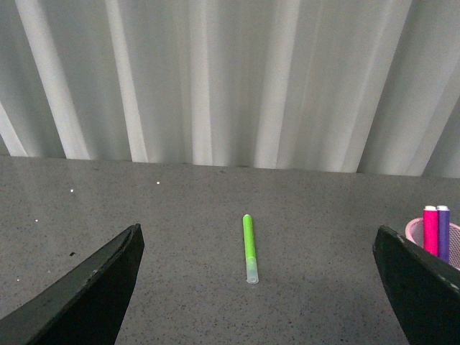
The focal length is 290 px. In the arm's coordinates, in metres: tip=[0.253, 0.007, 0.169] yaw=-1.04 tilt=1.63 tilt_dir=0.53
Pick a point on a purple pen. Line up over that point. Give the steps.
Purple pen: pixel (443, 210)
Going straight down, the gripper lands: below the picture
Gap right in the picture ≈ 0.272 m
Gap up in the picture ≈ 0.228 m
Picture right, in the arm's axes = (cos(yaw), sin(yaw)) = (cos(-1.04), sin(-1.04)) = (0.506, -0.862)
Picture up, in the arm's axes = (-sin(yaw), cos(yaw)) = (0.862, 0.506)
Move = gap right × picture right + gap up × picture up = 0.272 × (0.506, -0.862) + 0.228 × (0.862, 0.506) = (0.334, -0.119) m
Goal = tip + move = (0.253, 0.007) + (0.334, -0.119) = (0.587, -0.112) m
Distance to move = √(0.334² + (-0.119)²) = 0.355 m
Lined up to begin with (within 0.02 m)? 0.355 ≥ 0.02, so no
